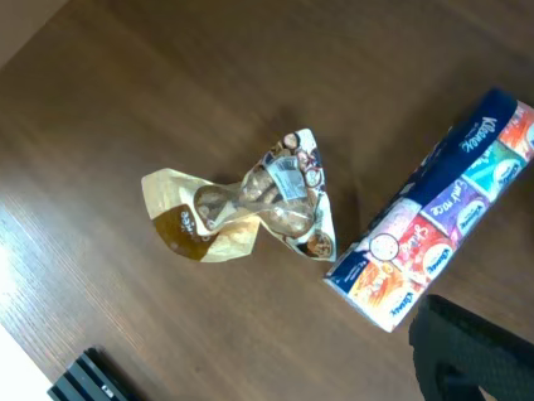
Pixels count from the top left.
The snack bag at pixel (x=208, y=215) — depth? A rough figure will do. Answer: 44 cm
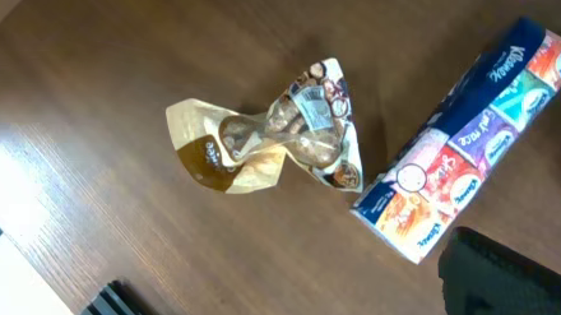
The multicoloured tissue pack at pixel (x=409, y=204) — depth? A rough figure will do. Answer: 40 cm
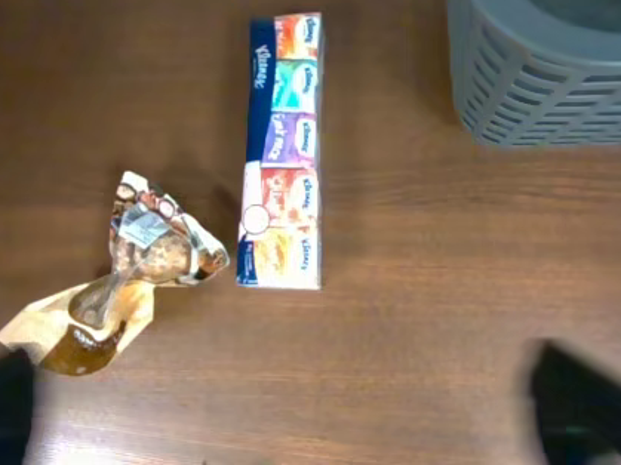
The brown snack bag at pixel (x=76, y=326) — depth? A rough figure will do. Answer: 45 cm
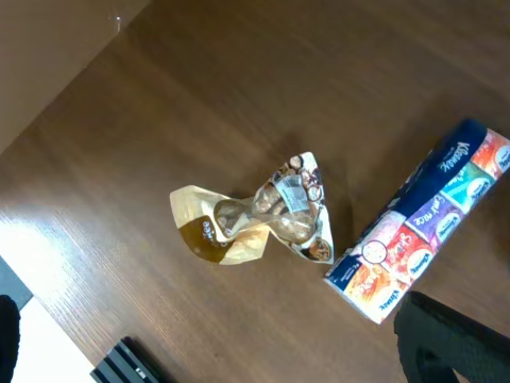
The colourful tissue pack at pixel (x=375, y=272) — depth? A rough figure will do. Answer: 40 cm
